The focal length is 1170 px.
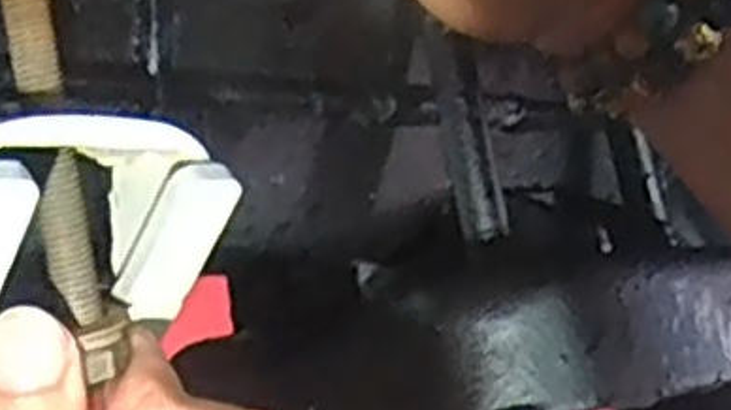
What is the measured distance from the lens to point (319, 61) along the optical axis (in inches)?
12.28

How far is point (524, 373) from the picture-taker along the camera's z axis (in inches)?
11.03

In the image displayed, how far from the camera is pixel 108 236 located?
0.267 metres

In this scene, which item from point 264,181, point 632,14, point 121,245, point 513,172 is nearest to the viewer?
point 632,14

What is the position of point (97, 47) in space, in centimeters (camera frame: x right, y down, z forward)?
(-6.2, -3.6, 27.0)

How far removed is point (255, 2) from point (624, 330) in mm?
126

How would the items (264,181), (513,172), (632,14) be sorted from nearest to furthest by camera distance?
1. (632,14)
2. (264,181)
3. (513,172)

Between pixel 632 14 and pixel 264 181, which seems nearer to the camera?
pixel 632 14

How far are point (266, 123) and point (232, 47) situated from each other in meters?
0.021

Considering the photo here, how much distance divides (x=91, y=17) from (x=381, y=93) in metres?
0.086

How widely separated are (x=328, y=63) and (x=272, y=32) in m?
0.019

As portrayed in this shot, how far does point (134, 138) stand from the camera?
238 millimetres

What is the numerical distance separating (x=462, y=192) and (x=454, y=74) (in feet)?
0.107

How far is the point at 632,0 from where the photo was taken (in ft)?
0.768

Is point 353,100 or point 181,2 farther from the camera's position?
point 353,100

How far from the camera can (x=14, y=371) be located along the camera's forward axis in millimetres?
232

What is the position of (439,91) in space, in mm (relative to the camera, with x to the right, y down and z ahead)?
(21, -32, 322)

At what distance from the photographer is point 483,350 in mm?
282

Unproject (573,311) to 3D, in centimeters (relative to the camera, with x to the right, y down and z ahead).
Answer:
(5.2, 2.6, 29.0)

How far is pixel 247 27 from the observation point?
299 millimetres

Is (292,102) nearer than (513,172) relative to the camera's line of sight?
Yes

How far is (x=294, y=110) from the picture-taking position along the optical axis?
303 mm
